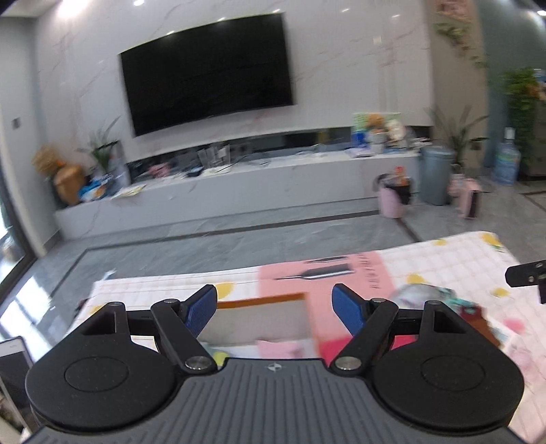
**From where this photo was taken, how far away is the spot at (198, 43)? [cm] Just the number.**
131

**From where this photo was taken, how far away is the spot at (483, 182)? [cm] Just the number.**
181

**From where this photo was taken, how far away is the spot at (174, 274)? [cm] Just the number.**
130

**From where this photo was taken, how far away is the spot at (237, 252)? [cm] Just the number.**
140

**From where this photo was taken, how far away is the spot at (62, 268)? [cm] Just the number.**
147

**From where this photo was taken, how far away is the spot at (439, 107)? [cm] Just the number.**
165

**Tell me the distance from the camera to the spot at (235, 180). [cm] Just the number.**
167

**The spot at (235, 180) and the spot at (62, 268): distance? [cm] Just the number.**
154

